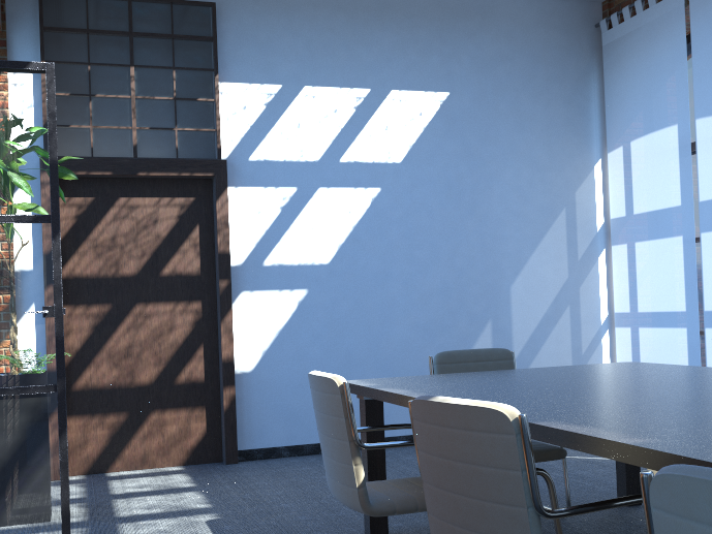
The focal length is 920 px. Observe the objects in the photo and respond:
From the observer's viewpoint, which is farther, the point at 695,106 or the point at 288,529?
the point at 695,106

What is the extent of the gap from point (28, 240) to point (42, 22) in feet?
10.3

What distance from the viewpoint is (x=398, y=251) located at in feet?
25.9

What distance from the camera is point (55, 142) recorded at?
459 centimetres

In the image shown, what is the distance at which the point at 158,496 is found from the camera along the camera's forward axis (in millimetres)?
6112

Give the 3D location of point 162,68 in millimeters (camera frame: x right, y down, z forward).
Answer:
(-1521, -1563, 7364)

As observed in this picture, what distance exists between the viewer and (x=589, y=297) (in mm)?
8422

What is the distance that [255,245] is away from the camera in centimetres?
754

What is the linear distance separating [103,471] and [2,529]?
2.73 meters

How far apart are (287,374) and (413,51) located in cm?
301

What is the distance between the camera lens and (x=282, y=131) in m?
7.67

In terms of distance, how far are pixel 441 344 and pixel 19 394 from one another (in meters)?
4.21

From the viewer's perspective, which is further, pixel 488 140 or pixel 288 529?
pixel 488 140

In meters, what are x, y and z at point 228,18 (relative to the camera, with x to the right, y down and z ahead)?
(-1.03, -2.03, 7.59)

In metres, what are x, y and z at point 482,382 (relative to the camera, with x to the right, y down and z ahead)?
(0.60, 0.55, 4.34)

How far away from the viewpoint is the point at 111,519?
548cm

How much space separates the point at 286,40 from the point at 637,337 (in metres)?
3.98

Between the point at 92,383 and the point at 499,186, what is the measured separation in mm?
3851

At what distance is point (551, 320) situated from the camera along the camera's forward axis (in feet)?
27.2

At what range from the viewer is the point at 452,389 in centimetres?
403

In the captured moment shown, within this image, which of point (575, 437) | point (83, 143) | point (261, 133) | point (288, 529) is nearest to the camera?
point (575, 437)

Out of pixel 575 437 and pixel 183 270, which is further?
pixel 183 270

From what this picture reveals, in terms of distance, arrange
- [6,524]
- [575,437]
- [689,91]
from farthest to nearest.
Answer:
[689,91]
[6,524]
[575,437]
